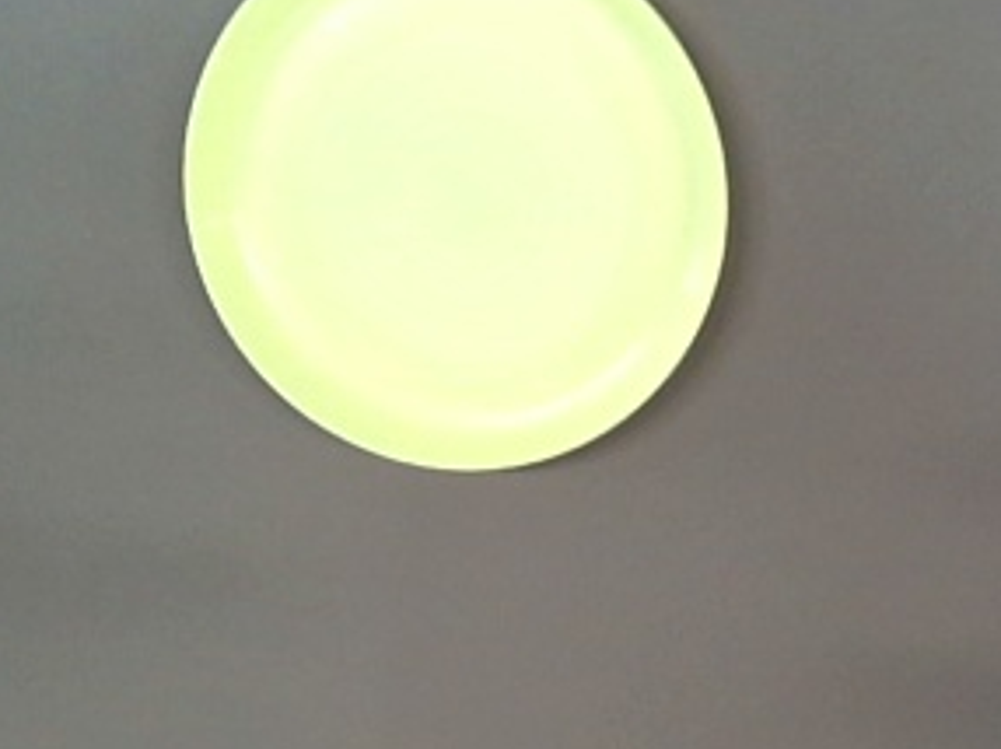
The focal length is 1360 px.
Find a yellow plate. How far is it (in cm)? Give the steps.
Pixel: (460, 187)
Edges: (187, 189), (726, 189)
Size in the image = 726 - 187 = 539 px
Actual size ~ 18.4 cm
Distance from the camera = focal length * actual size / size in the image = 1360 * 18.4 / 539 = 46.4 cm
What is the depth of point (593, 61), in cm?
45.0
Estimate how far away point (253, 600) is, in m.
0.523
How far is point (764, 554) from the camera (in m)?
0.506
